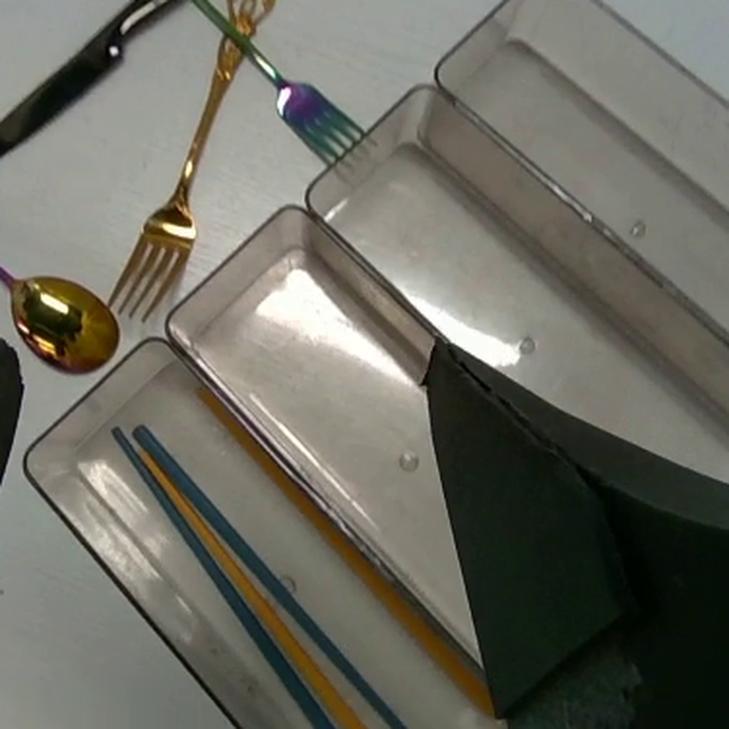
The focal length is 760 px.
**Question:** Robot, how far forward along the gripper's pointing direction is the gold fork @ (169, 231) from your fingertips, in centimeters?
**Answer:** 17.6 cm

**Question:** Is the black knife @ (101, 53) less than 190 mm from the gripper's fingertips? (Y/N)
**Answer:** N

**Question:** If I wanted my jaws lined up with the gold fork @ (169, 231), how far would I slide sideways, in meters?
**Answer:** 0.037 m left

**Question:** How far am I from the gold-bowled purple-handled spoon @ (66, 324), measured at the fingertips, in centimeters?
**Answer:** 23.1 cm

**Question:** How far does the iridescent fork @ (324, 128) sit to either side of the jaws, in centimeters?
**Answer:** 4.0 cm right

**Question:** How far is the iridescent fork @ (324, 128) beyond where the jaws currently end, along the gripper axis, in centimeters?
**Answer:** 22.1 cm

